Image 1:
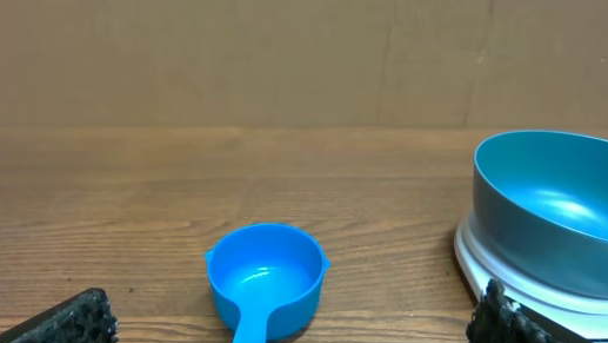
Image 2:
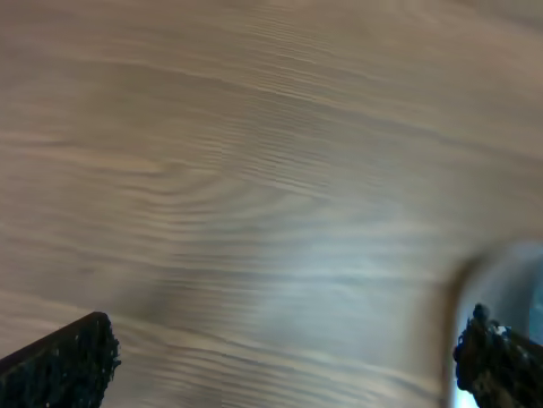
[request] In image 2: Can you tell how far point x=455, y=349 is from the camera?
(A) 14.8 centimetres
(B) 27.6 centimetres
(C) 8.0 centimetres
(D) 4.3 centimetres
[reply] (B)
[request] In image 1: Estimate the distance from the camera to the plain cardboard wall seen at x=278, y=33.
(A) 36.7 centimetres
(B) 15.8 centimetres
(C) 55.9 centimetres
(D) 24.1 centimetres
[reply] (C)
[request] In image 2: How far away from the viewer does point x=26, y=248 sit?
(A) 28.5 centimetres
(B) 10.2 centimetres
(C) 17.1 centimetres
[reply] (A)
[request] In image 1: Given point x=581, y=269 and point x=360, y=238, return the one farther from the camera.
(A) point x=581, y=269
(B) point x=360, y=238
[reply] (B)
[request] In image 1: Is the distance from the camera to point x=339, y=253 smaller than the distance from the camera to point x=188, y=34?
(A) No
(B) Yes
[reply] (B)
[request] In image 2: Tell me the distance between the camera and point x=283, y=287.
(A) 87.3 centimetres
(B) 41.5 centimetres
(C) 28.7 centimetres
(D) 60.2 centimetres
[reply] (C)
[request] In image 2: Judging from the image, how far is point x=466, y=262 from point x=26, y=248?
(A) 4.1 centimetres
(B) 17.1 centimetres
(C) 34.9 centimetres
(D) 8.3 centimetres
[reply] (C)
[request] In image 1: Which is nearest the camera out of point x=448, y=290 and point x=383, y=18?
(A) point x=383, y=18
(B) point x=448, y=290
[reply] (B)
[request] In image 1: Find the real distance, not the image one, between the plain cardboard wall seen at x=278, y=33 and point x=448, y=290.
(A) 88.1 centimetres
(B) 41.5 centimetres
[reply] (B)
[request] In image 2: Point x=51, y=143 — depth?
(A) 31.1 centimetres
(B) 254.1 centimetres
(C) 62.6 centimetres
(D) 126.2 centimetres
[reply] (A)
